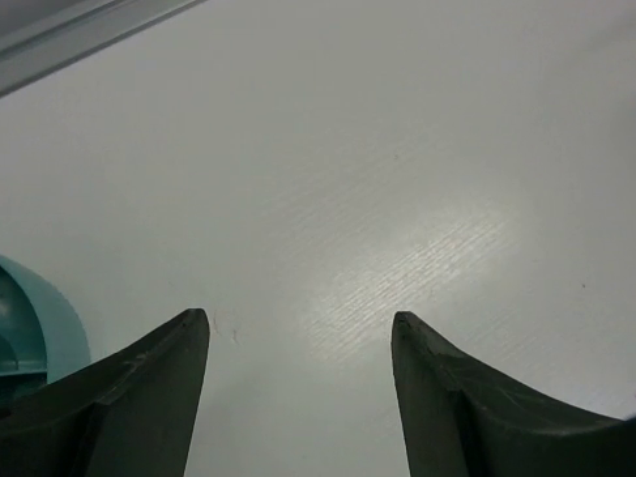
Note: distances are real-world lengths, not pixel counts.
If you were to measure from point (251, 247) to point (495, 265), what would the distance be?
0.180 meters

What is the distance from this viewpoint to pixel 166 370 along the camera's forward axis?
4.32 inches

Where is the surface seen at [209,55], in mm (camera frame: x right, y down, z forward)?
(-81, -137, 389)

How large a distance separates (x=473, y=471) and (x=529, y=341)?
1.071 ft

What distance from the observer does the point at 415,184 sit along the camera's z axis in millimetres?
386

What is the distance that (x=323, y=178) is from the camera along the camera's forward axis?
1.236 ft

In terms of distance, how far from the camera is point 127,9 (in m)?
0.408

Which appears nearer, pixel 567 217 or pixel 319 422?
pixel 319 422

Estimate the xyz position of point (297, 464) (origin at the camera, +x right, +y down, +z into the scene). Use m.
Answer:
(-0.014, 0.148, 0.325)

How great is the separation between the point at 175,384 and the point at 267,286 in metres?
0.235

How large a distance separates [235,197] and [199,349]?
0.760 ft

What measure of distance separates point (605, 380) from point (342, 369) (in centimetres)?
19.7

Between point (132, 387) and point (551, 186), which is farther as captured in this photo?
point (551, 186)

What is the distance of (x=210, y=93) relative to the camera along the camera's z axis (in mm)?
382

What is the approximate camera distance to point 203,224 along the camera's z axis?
356 millimetres

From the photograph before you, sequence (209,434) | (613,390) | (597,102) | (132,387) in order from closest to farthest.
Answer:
(132,387) → (209,434) → (613,390) → (597,102)

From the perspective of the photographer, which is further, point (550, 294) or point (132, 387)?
point (550, 294)

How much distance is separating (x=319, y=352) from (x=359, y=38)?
9.67 inches

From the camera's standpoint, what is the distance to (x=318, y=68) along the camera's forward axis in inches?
15.69

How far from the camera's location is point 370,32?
413 millimetres

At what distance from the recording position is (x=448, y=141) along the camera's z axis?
1.306ft

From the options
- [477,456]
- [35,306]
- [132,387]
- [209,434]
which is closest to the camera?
[477,456]

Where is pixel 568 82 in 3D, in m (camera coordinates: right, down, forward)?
(0.208, -0.128, 0.427)
